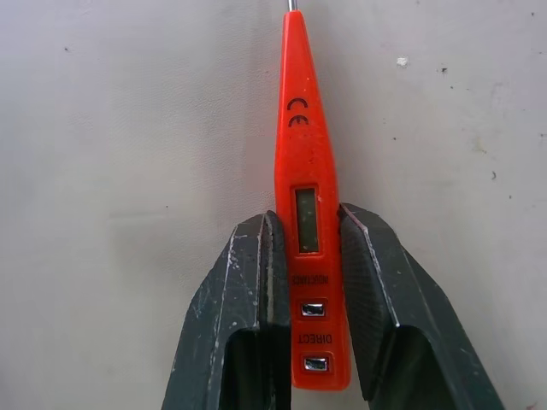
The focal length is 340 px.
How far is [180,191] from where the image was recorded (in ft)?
0.350

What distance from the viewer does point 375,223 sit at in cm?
8.0

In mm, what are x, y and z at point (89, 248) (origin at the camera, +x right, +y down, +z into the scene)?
(-60, 14, 109)

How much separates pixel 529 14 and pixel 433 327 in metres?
0.102

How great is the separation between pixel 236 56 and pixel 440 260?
88mm

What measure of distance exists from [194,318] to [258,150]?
59mm

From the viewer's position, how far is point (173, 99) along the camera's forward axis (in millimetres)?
107

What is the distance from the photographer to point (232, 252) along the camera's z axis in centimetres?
7.3

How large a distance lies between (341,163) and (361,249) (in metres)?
0.037

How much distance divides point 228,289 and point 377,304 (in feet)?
0.093

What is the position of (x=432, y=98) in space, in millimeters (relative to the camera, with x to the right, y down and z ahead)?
(48, -33, 101)

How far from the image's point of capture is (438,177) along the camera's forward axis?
0.329 feet

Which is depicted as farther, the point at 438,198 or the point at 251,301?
the point at 438,198

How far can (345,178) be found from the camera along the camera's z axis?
4.04 inches

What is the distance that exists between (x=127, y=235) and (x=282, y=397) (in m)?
0.070

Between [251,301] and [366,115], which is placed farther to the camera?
[366,115]

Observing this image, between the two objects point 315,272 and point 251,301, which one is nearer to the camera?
point 251,301

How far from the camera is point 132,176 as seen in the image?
10.8 centimetres

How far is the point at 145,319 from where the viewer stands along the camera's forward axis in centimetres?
10.7

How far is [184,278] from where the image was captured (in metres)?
0.106

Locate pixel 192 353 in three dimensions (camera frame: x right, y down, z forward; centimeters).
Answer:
(-1.4, 2.5, 5.8)
